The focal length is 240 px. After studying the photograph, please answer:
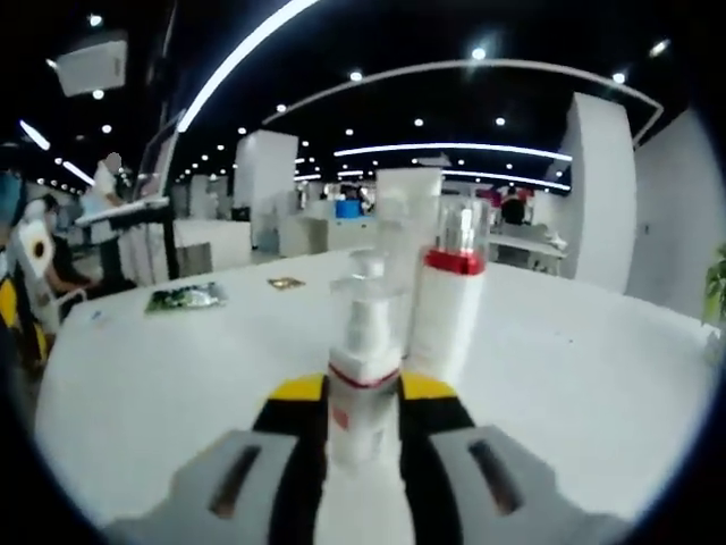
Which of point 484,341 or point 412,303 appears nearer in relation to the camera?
point 412,303

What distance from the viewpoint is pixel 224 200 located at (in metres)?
4.595

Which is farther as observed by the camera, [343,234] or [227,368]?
[343,234]

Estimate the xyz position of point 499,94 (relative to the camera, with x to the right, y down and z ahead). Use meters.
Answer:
(1.790, -2.308, 2.076)

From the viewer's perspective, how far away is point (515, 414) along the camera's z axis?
0.477 feet

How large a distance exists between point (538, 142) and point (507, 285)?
446.7 centimetres

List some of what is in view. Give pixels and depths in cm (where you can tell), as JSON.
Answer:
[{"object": "small pump bottle", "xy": [364, 369], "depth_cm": 9.0}, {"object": "white table", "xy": [567, 397]}, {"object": "pale tube", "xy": [403, 233], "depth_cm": 16.9}, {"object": "green packet", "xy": [183, 298], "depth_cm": 32.6}, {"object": "taller white bottle", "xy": [446, 318], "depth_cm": 14.5}, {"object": "small dark card", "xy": [285, 284], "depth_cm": 46.0}]

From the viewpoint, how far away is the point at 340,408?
0.099 meters

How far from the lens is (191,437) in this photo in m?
0.104

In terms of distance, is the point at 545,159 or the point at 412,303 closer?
the point at 412,303

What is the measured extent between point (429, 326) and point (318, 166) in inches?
236.15

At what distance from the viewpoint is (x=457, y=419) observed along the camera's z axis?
0.223 feet

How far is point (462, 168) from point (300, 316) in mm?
5958

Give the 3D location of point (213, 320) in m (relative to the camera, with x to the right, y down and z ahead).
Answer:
(-0.209, 0.070, 0.281)

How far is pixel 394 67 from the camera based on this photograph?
205.0 cm

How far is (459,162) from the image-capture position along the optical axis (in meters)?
5.026

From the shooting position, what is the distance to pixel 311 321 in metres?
0.312

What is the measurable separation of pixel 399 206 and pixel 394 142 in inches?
220.47
